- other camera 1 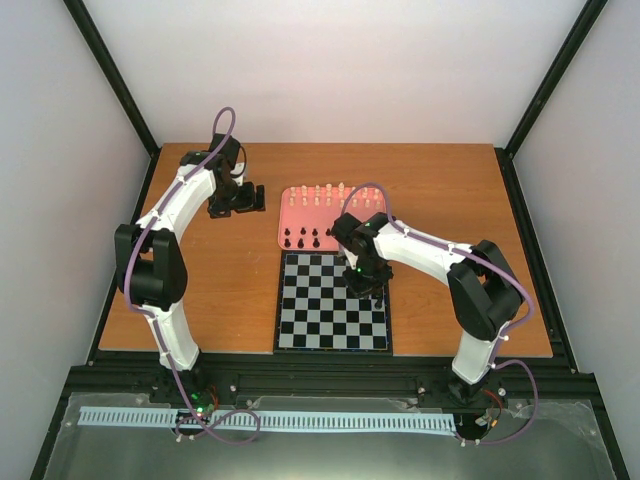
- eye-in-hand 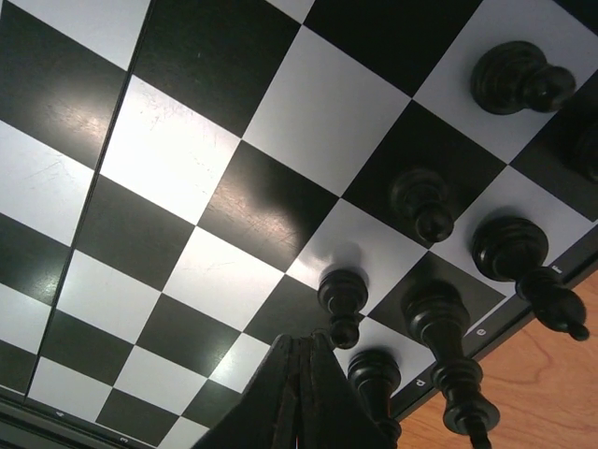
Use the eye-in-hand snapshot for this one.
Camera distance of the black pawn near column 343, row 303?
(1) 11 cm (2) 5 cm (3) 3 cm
(1)
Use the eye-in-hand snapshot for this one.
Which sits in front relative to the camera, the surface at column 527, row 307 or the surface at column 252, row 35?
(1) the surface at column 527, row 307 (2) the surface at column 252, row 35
(2)
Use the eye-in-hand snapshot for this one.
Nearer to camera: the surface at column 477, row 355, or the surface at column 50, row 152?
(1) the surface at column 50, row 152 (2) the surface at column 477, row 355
(1)
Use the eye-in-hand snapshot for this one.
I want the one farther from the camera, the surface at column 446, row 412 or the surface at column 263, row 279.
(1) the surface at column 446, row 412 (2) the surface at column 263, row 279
(2)
